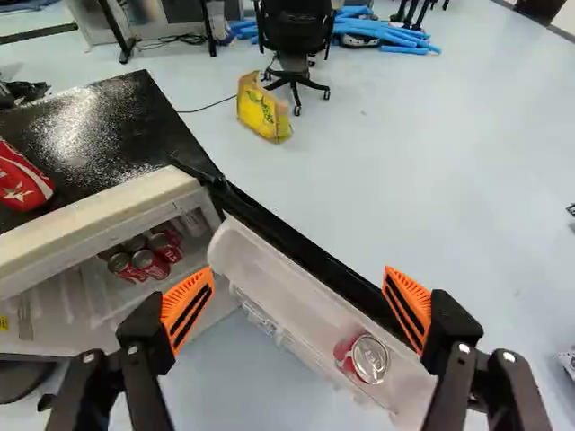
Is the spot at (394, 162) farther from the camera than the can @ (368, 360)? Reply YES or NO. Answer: YES.
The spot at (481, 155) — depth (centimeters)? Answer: Around 166.3 cm.
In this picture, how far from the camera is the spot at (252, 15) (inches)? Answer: Roughly 101.9 in.
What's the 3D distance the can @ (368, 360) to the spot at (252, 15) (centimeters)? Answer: That's roughly 365.7 cm.
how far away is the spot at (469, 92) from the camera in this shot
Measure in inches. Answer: It's about 85.9 in away.
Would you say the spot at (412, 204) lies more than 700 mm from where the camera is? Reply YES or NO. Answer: YES.
